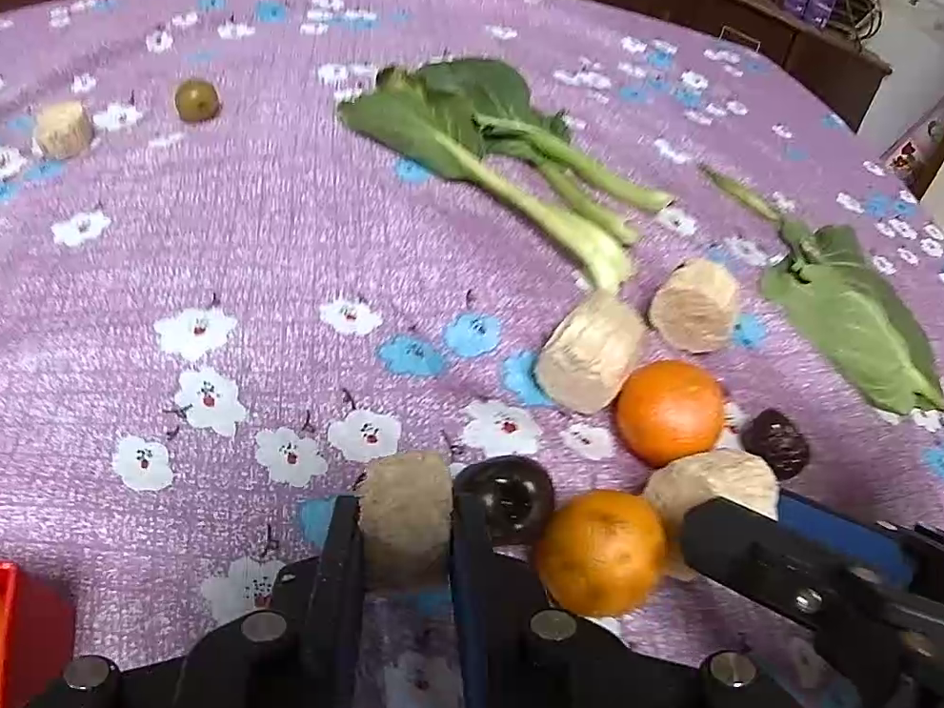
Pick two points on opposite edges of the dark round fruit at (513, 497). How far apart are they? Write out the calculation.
Real size ≈ 2.3 cm
Opposite edges: (487, 459), (539, 535)
Size in pixels = √((539 − 487)² + (535 − 459)²) = 92 px
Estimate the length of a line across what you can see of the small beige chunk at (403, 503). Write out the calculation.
Real size ≈ 3.0 cm
Opposite edges: (402, 453), (406, 590)
Size in pixels = √((406 − 402)² + (590 − 453)²) = 137 px
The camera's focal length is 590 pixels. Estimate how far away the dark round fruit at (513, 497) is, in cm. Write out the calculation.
Depth = focal length × real size ÷ size in pixels = 590 × 2.3 ÷ 92 = 14.8 cm
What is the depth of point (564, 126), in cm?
29.0
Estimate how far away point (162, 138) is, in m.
0.265
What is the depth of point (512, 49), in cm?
39.2
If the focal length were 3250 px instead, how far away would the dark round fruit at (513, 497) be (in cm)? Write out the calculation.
Depth = focal length × real size ÷ size in pixels = 3250 × 2.3 ÷ 92 = 81.2 cm
